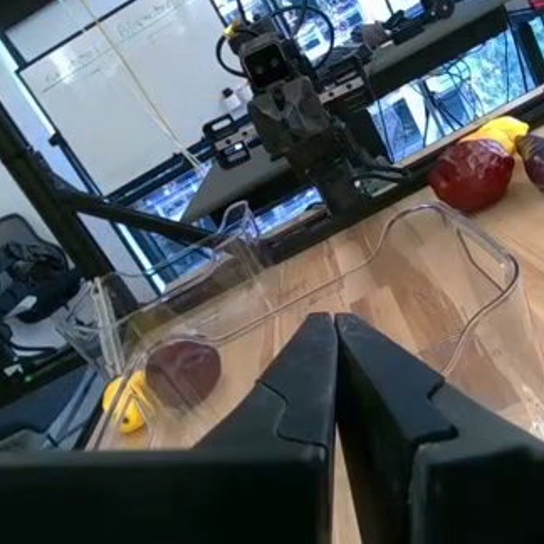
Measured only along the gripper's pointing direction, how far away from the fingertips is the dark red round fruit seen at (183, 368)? 13.8 inches
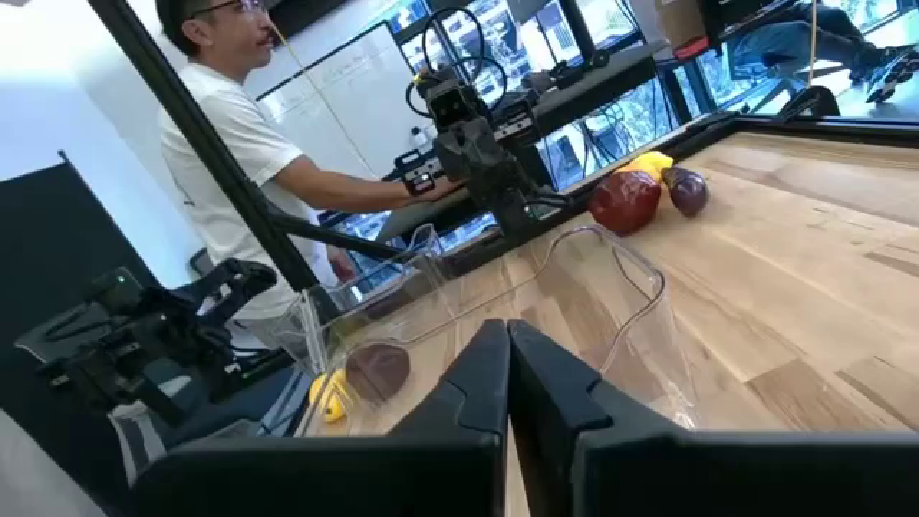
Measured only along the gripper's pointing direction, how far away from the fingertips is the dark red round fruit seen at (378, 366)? 13.9 inches
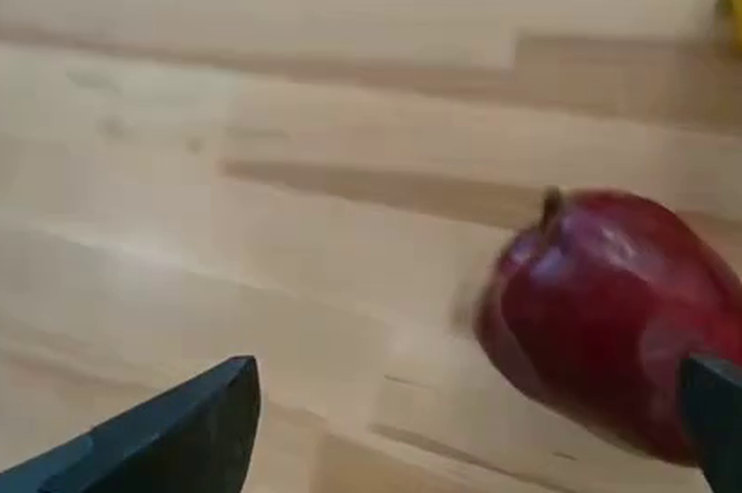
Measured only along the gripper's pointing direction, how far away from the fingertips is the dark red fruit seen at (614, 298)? 1.6 inches
